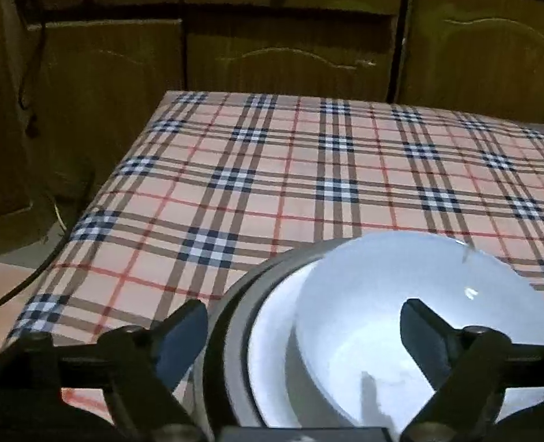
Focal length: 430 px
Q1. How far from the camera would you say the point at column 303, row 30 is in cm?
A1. Approx. 67.4cm

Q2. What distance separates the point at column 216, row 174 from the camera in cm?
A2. Approx. 40.7cm

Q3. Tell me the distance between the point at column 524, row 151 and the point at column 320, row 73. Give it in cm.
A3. Approx. 37.2cm

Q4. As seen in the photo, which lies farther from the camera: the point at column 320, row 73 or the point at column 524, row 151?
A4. The point at column 320, row 73

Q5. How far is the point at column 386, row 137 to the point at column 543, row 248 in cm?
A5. Approx. 23.0cm

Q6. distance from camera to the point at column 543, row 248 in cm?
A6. Approx. 33.3cm

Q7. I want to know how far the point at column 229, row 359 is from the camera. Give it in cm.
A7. Approx. 19.2cm

